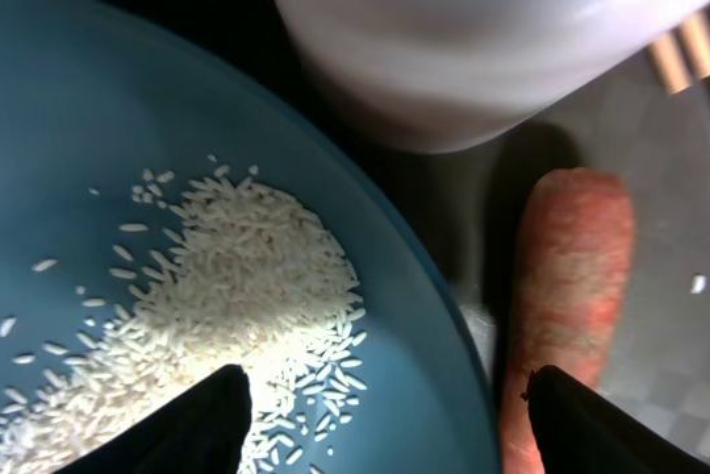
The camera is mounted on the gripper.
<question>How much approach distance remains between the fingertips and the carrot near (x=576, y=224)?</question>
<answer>0.7 inches from the fingertips.</answer>
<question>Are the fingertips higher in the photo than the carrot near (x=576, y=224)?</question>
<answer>No.</answer>
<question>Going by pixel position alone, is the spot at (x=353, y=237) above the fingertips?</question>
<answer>Yes.</answer>
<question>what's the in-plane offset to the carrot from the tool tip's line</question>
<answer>1.7 inches right and 1.3 inches up.</answer>
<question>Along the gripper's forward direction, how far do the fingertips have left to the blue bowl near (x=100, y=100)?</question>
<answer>Something like 1.6 inches.</answer>
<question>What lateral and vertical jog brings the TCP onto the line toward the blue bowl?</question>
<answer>That's 2.8 inches left and 2.2 inches up.</answer>
